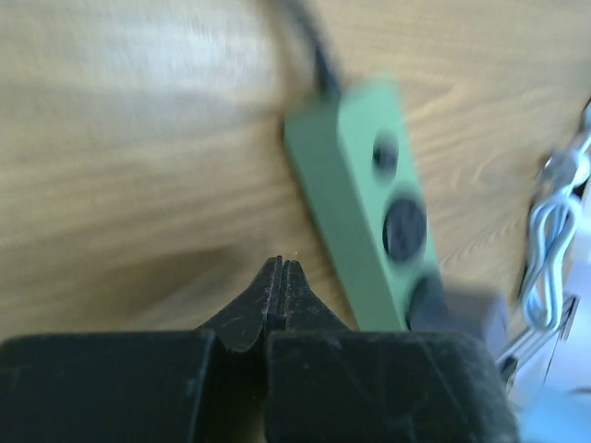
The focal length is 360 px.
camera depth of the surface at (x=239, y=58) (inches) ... 5.4
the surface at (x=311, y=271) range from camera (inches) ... 7.8
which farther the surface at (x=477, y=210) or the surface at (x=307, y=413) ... surface at (x=477, y=210)
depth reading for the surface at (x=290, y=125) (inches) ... 5.9
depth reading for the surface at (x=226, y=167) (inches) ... 5.8
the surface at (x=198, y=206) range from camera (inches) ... 5.7
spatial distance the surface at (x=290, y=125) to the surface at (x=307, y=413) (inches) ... 5.3
